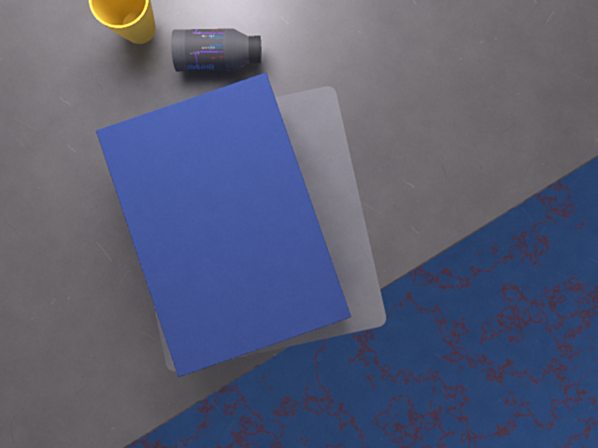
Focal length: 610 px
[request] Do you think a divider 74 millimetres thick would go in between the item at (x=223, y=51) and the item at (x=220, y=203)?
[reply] No
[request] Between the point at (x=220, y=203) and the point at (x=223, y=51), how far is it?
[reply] 183 millimetres
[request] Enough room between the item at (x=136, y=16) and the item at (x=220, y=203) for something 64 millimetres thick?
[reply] Yes
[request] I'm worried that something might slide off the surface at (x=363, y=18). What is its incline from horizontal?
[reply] 0 degrees
